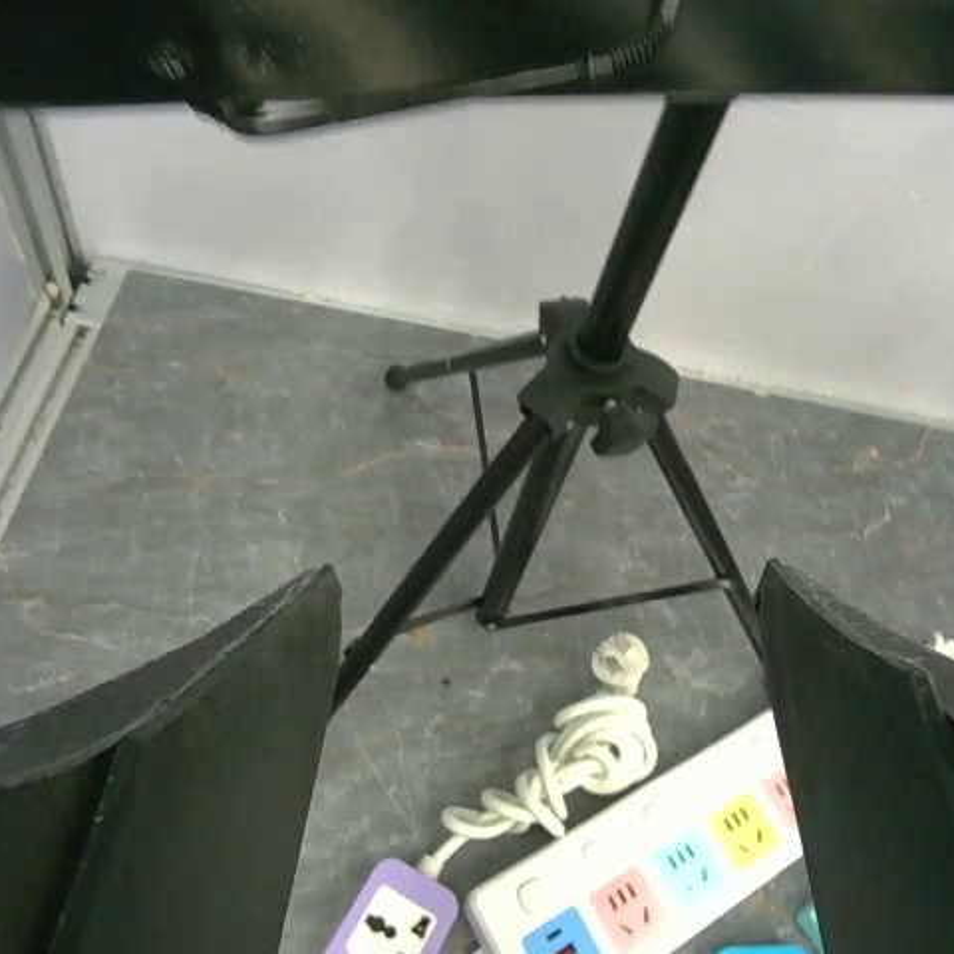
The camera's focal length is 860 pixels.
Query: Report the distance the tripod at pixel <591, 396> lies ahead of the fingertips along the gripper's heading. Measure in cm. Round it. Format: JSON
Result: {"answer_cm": 16}
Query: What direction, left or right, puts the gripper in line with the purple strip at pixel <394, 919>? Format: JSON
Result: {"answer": "left"}
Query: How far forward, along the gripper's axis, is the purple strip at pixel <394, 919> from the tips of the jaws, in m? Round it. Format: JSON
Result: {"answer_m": 0.02}
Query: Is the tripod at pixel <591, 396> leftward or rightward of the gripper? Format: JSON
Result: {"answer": "right"}
